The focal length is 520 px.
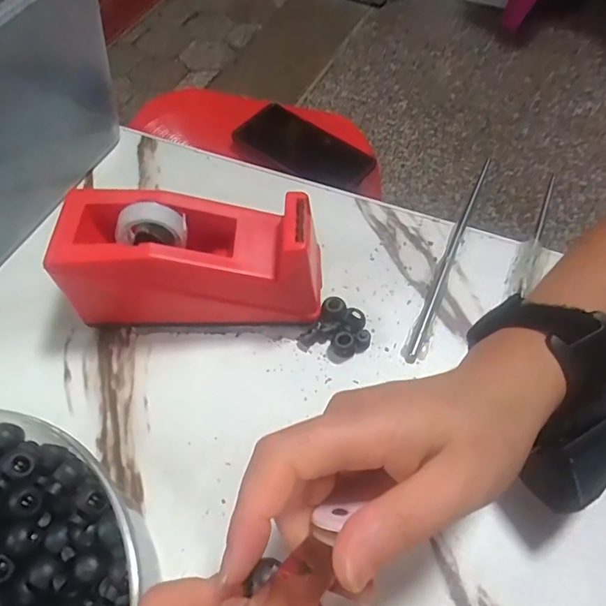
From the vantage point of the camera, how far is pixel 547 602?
0.24m

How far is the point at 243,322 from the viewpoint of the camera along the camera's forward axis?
12.80 inches

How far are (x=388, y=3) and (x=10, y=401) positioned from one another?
170.4 cm

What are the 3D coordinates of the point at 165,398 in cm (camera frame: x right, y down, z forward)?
(-8.2, 5.7, 31.1)

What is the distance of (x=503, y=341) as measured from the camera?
0.792ft

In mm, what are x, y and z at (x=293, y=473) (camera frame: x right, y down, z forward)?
(-3, 57, 174)

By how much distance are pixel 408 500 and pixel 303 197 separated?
7.02 inches

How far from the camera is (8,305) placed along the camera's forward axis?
1.141ft

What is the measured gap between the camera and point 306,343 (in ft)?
1.06

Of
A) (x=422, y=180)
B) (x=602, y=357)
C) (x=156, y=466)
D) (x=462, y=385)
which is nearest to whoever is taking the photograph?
(x=462, y=385)

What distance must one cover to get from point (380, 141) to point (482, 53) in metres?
0.52

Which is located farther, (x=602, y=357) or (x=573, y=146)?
(x=573, y=146)

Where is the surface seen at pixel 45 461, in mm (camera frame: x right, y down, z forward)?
(-125, 77, 254)

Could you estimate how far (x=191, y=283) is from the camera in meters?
0.30

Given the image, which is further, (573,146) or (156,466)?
(573,146)

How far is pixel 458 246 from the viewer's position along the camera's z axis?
1.186 feet

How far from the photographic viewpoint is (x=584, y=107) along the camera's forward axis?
63.43 inches

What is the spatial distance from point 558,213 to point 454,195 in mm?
256

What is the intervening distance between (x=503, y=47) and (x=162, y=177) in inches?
63.47

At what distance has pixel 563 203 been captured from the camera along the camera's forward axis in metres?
1.33

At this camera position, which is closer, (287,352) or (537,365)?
(537,365)

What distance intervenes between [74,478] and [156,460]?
0.170 feet

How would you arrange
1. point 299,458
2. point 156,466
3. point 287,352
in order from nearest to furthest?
point 299,458 → point 156,466 → point 287,352
